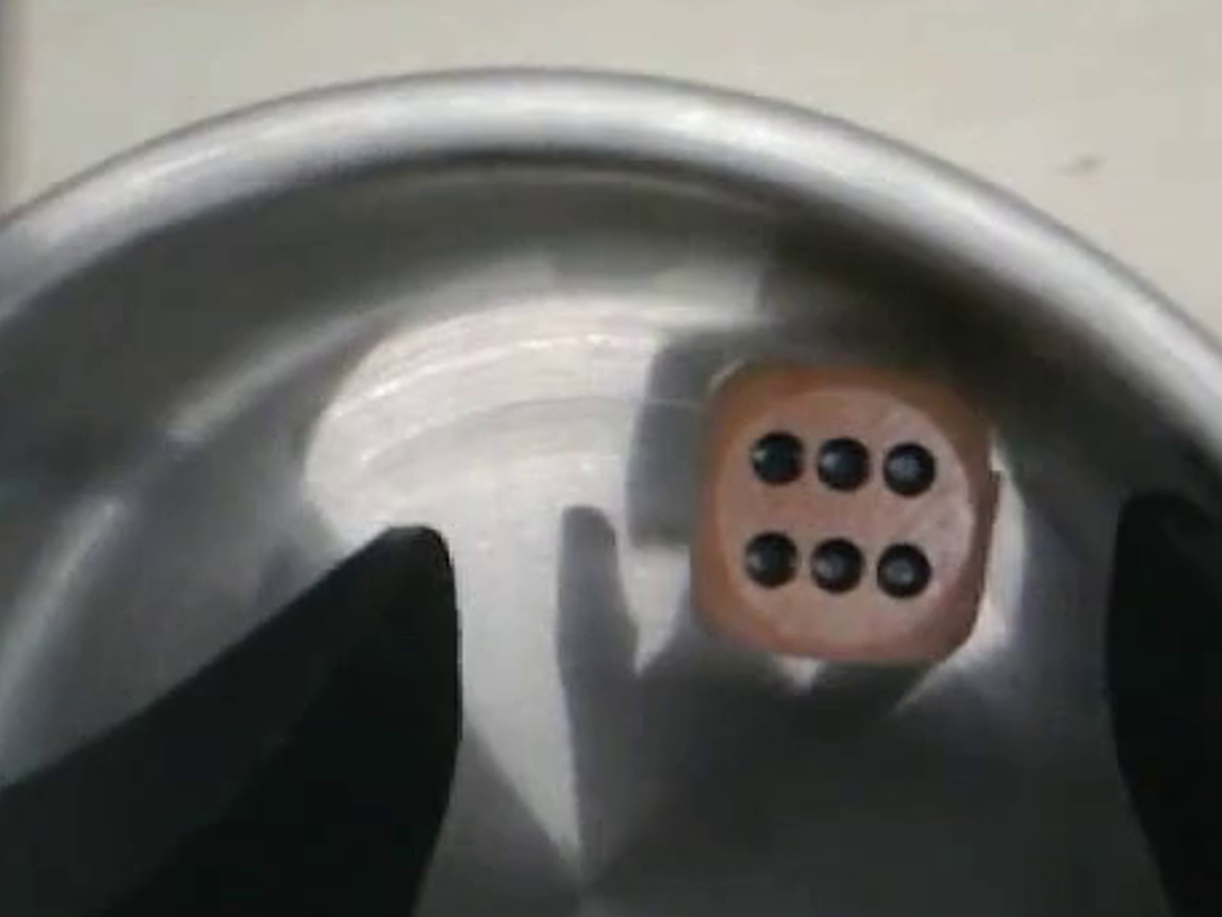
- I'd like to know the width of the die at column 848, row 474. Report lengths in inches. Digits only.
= 1.1
